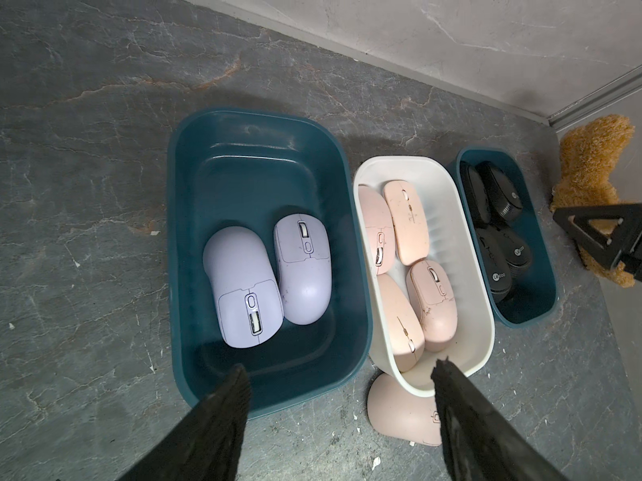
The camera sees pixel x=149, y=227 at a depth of 271 mm.
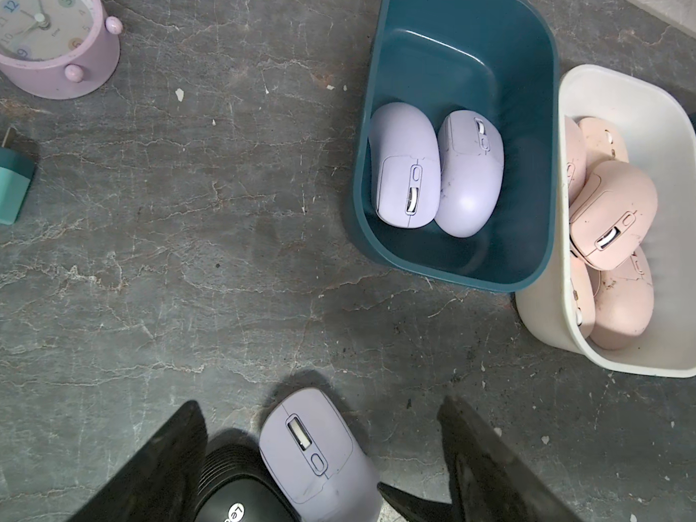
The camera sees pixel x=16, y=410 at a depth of 213 mm.
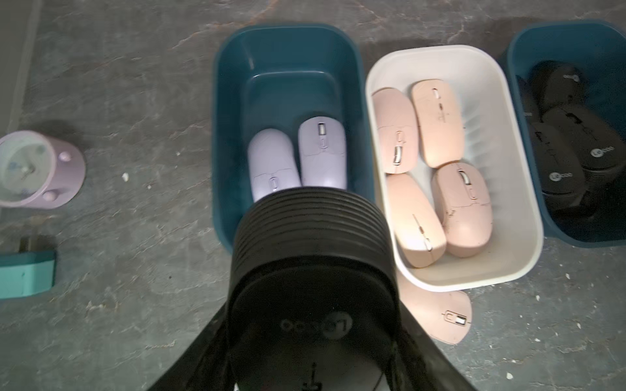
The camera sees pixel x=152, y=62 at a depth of 310 mm.
